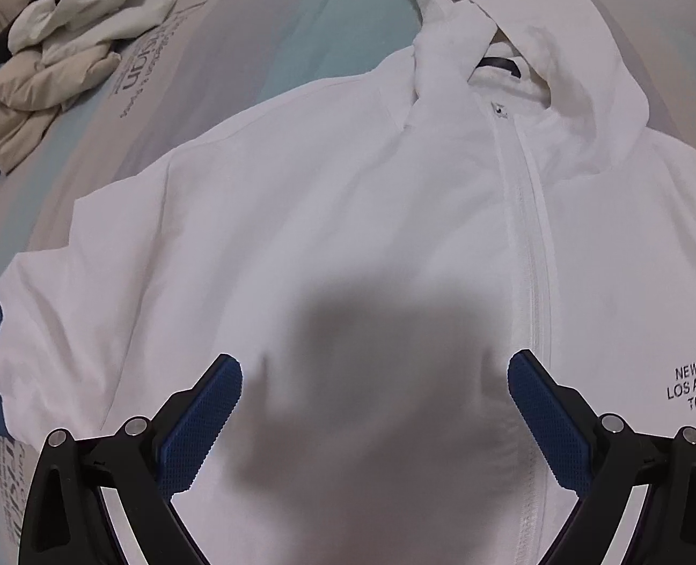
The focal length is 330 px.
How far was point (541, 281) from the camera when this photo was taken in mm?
150

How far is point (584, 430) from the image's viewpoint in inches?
2.37

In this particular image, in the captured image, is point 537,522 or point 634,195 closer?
point 537,522

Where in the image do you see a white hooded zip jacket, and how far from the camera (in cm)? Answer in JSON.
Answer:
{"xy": [351, 184], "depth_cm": 18.2}

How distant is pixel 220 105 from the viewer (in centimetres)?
25.1

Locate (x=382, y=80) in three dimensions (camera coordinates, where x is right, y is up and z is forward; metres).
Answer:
(0.022, 0.146, 0.206)

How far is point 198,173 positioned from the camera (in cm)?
20.0

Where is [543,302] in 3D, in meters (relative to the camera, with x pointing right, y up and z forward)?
(0.098, -0.011, 0.146)

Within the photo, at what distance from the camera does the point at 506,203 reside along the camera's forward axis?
0.167m

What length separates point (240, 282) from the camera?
0.566 feet

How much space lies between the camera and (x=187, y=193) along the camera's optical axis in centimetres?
19.5

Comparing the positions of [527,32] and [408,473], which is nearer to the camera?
[408,473]

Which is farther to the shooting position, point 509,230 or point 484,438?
point 509,230

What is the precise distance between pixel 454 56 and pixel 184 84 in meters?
0.275

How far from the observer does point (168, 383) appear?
0.158 m

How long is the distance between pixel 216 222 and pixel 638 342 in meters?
0.253

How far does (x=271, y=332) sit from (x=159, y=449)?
9.9 cm

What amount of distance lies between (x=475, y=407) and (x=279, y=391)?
3.60 inches
